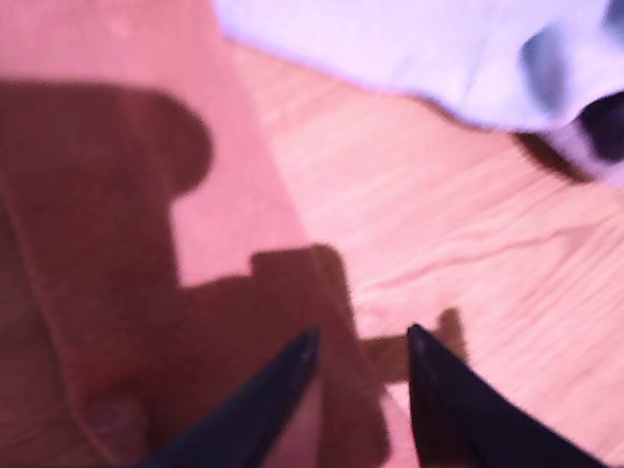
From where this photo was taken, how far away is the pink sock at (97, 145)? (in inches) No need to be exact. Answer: 7 inches.
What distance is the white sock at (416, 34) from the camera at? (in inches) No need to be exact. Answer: 8 inches.
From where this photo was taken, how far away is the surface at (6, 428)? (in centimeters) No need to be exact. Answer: 17 centimeters.
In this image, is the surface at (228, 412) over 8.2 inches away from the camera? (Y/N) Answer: N.
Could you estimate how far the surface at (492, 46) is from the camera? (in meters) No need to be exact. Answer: 0.20 meters.
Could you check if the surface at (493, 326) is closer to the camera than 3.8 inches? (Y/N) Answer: N.
